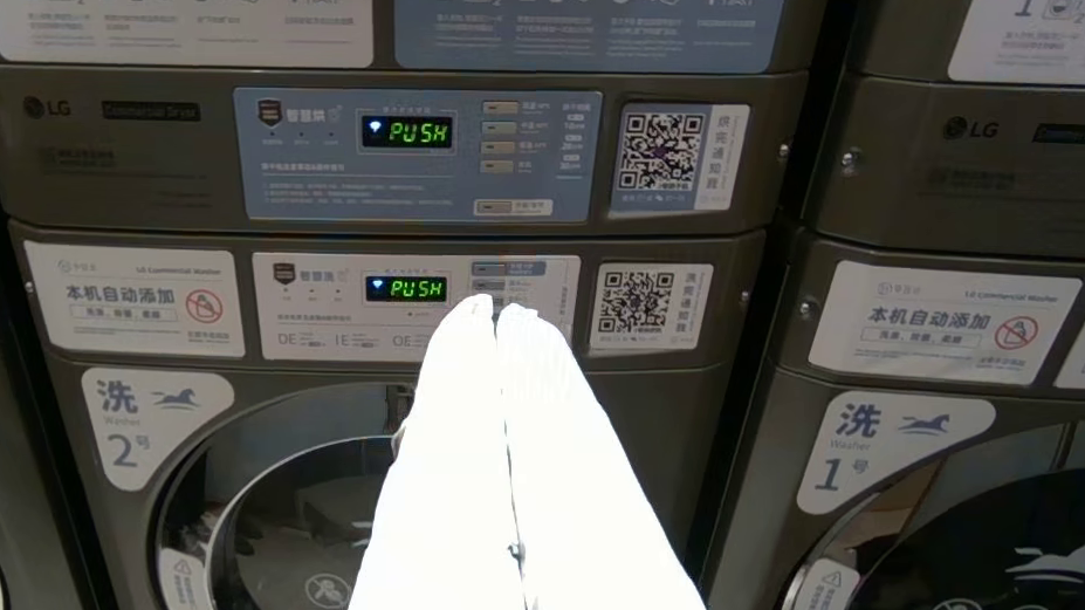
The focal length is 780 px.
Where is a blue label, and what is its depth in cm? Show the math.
Location: (503, 9)
Opposite edges: (396, 11), (782, 11)
Apparent span = 782 - 396 = 386 px
True span: about 28.2 cm
Distance = focal length * true span / apparent span = 780 * 28.2 / 386 = 57.0 cm
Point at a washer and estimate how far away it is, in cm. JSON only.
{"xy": [941, 571], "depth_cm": 82.4}
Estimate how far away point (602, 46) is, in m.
0.567
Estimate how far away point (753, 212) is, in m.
0.653
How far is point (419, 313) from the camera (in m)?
0.678
